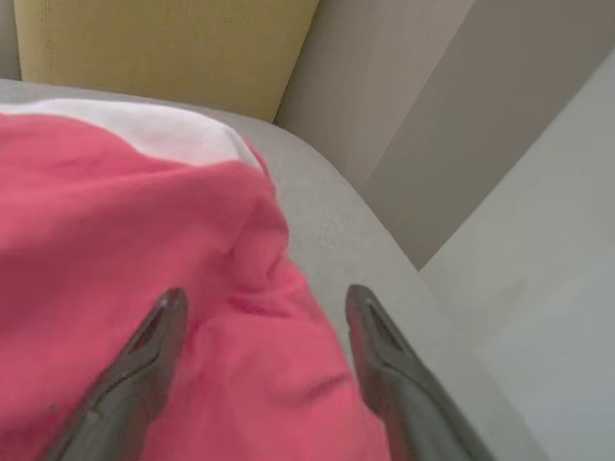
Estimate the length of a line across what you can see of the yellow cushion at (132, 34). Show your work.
Real span ≈ 31.1 cm
Endpoints: (18, 34), (304, 34)
Span in pixels = 304 − 18 = 286 px
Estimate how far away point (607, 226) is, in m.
0.438
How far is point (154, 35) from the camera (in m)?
0.392
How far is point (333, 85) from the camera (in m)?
0.461
